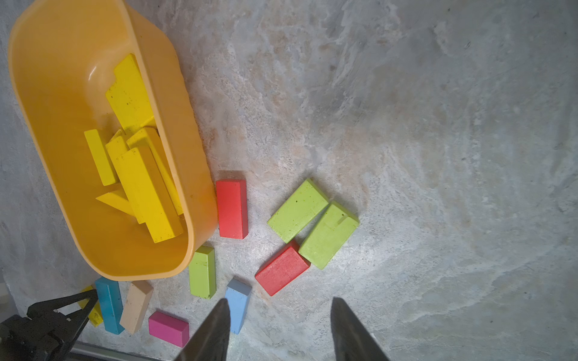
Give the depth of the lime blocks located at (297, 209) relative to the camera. The estimated depth of the lime blocks located at (297, 209) from the camera is 19.8 centimetres.
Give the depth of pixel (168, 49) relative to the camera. The estimated depth of pixel (168, 49) from the camera is 19.3 centimetres.
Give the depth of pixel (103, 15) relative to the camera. The estimated depth of pixel (103, 15) from the camera is 19.0 centimetres.
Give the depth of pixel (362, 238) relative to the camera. The estimated depth of pixel (362, 238) from the camera is 20.1 centimetres.
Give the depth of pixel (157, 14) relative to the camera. The estimated depth of pixel (157, 14) from the camera is 21.2 centimetres.
